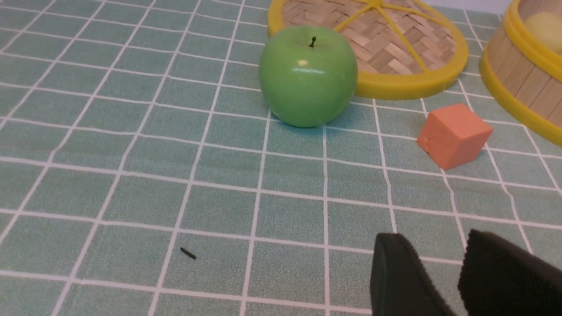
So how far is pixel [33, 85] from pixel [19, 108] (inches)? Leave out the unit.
1.2
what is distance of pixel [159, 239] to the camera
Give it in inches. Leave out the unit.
9.6
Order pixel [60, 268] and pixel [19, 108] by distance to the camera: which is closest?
pixel [60, 268]
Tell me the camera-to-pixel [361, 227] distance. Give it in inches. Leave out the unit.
10.6
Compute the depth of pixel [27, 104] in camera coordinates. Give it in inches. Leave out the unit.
12.2
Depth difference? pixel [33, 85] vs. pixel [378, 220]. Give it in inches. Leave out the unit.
2.0
